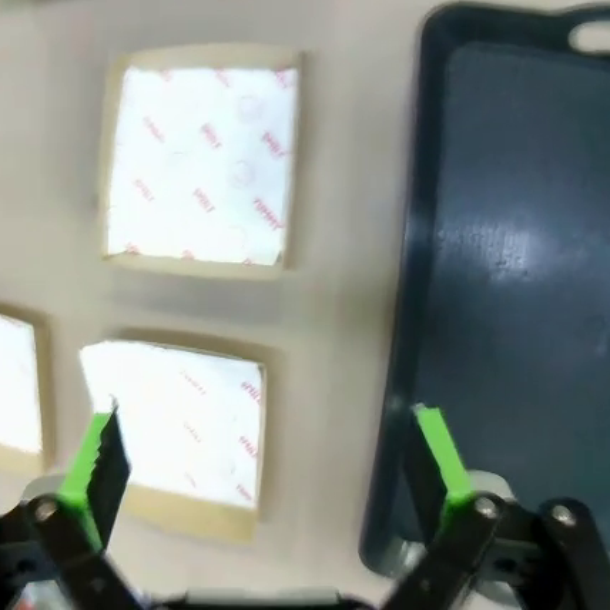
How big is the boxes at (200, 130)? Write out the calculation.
Real size: about 16.2 cm
Endpoints: (189, 273), (207, 45)
Size in the image = sqrt((207 - 189)^2 + (273 - 45)^2) = 229 px
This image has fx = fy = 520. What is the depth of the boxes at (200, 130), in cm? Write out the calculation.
Depth = focal length * real size / size in the image = 520 * 16.2 / 229 = 36.8 cm
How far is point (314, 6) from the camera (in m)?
0.310
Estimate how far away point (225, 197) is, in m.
0.346
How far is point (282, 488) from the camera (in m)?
0.367
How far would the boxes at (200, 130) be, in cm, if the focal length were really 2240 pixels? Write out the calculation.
Depth = focal length * real size / size in the image = 2240 * 16.2 / 229 = 158.5 cm
